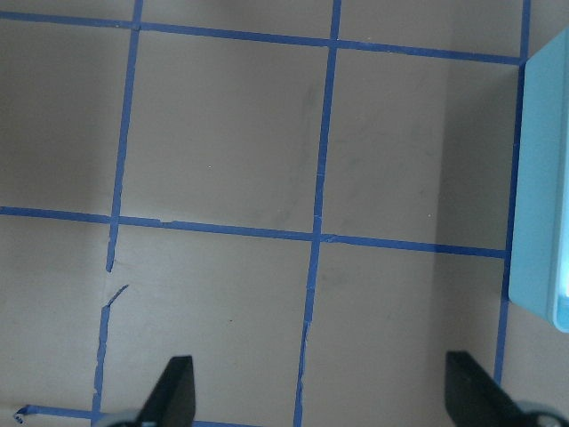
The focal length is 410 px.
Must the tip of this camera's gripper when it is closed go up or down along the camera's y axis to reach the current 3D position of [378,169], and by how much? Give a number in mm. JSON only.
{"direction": "up", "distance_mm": 111}

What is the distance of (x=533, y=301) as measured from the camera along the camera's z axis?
44.8cm

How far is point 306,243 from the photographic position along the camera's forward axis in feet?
1.66

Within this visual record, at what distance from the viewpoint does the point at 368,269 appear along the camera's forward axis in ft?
1.66

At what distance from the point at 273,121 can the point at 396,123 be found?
0.15m

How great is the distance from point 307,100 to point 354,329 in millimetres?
287

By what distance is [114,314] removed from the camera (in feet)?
1.64

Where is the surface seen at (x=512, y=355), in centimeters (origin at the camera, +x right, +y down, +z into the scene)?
(27.5, 17.9, 50.6)

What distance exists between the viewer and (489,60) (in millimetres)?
510

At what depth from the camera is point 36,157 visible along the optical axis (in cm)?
50.0

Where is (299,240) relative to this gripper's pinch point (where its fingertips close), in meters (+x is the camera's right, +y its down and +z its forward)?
(0.001, -0.023, 0.345)

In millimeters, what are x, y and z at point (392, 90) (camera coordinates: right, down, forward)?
(127, -149, 508)

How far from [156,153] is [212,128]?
7.6cm

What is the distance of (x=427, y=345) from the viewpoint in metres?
0.51

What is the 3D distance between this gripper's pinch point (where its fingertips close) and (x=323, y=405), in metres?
0.39

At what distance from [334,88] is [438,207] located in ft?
0.64

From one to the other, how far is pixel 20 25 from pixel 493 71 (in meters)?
0.59

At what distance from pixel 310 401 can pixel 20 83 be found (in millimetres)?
528

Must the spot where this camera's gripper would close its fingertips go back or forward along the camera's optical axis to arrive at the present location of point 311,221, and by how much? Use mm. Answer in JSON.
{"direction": "forward", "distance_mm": 345}

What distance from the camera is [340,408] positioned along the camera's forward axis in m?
0.50

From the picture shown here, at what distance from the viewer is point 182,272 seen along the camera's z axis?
50.2cm

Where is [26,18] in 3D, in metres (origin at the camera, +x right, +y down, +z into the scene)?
(-0.325, -0.237, 0.503)
